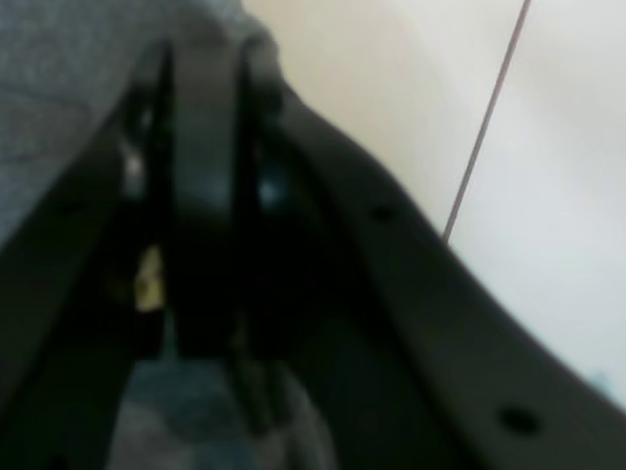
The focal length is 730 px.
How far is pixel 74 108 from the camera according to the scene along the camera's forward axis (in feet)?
0.667

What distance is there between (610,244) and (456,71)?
0.066 meters

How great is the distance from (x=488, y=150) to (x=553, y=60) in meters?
0.031

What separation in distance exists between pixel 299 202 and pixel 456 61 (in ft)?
0.446

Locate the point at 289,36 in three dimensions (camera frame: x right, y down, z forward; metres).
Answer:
(-0.007, -0.060, 0.214)

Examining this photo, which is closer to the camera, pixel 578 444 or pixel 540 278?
pixel 578 444

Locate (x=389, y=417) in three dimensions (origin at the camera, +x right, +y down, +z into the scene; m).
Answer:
(0.007, 0.017, 0.073)

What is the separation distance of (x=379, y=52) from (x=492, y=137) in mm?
41

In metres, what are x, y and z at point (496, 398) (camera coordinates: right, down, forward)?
(0.015, 0.013, 0.063)

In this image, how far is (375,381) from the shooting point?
7.5 cm

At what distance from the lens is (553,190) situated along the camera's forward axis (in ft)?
0.717

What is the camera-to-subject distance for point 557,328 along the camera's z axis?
22.8 centimetres

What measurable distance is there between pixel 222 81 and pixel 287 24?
121 millimetres

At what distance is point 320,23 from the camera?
0.697 ft

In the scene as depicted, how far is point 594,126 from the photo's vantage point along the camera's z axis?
213 millimetres

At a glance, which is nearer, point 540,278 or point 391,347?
point 391,347

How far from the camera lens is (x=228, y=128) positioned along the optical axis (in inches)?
3.75

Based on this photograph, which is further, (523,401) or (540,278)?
(540,278)

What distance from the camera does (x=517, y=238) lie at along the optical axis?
22.2cm

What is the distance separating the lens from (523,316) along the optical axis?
22.8 cm
